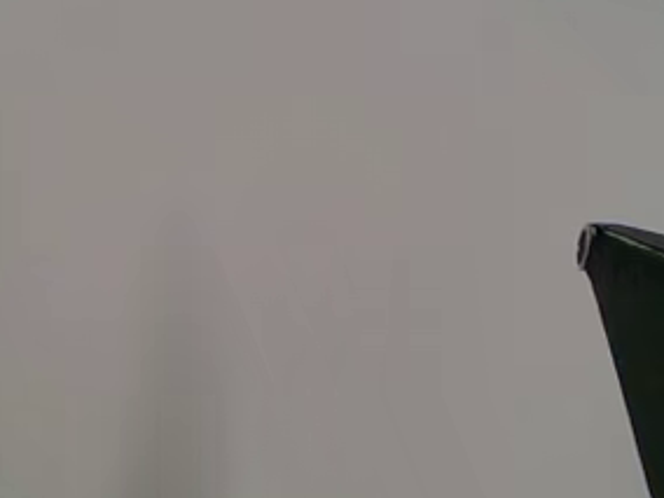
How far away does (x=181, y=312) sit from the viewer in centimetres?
20.0

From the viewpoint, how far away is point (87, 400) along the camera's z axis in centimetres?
17.6

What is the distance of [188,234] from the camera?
0.714 feet

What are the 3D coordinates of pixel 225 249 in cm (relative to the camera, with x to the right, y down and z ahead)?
(-2.6, 0.0, 21.8)

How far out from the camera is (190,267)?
210 mm

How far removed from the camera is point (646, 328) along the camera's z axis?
0.309 feet

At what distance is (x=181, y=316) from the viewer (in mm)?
199

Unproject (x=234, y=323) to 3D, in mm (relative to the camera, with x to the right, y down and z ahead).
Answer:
(-22, 16, 203)

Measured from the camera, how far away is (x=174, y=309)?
200mm

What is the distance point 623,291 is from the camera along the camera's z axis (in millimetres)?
100

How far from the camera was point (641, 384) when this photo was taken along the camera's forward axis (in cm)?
9.5

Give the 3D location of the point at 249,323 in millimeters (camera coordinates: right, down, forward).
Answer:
(-19, 16, 204)
